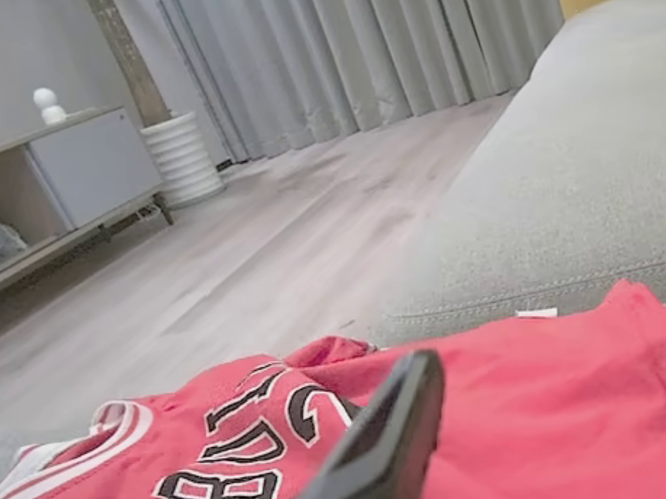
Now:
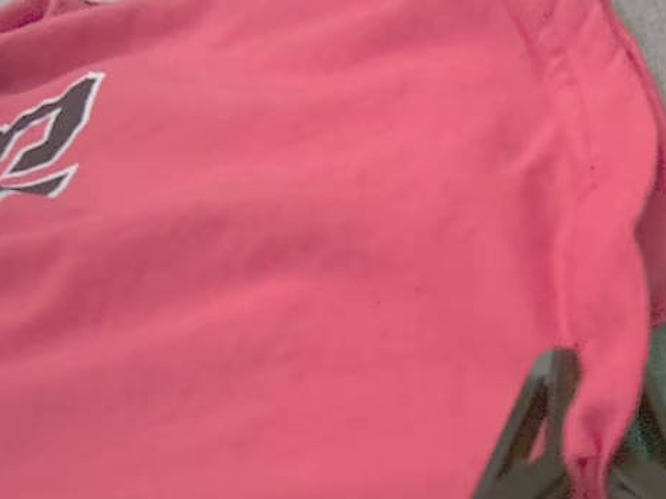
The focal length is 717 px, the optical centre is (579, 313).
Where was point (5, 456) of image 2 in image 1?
out of view
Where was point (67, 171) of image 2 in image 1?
hidden
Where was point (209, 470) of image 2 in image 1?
out of view
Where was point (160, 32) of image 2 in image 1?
hidden
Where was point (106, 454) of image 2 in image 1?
out of view
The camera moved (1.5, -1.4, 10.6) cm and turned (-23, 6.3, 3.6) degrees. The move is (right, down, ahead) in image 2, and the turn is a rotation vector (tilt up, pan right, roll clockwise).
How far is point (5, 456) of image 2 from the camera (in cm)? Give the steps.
Match in image 1: out of view, so can't triangulate
Estimated depth ≈ 11.7 cm
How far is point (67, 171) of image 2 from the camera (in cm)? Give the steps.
Match in image 1: hidden, so can't triangulate
Estimated depth ≈ 17.5 cm
